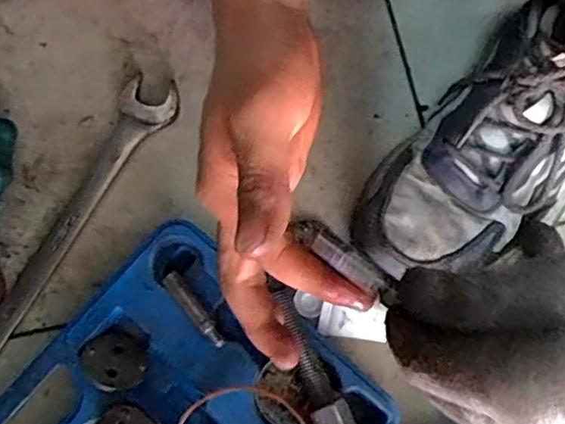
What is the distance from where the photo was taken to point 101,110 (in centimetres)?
43.8

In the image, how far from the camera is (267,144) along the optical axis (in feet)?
0.767

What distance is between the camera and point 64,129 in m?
0.435

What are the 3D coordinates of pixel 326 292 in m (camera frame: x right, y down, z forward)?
(0.019, 0.034, 0.258)

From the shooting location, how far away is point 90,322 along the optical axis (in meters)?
0.375

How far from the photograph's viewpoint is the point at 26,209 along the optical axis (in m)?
0.416

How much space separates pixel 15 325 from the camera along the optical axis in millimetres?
395

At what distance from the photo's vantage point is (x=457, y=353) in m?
0.224

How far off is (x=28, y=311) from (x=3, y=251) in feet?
0.151

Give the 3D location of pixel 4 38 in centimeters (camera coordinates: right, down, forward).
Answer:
(-20.8, -13.0, 44.9)

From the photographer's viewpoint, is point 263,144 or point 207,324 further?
point 207,324

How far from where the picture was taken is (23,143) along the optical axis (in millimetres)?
427

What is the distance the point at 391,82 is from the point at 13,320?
0.314 meters

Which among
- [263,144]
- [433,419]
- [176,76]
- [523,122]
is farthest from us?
[176,76]

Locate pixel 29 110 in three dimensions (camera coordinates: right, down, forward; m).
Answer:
(-0.184, -0.074, 0.437)

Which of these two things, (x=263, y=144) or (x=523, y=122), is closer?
(x=263, y=144)

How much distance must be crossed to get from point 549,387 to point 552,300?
3.1 centimetres

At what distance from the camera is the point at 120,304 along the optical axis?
1.252 feet

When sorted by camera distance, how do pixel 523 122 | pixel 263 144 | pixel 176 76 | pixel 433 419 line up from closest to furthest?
1. pixel 263 144
2. pixel 523 122
3. pixel 433 419
4. pixel 176 76

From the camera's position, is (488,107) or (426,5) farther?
(426,5)

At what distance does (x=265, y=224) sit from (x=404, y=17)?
0.306 metres

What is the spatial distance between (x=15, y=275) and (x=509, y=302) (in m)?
0.317

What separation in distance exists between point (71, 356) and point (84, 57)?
0.220m
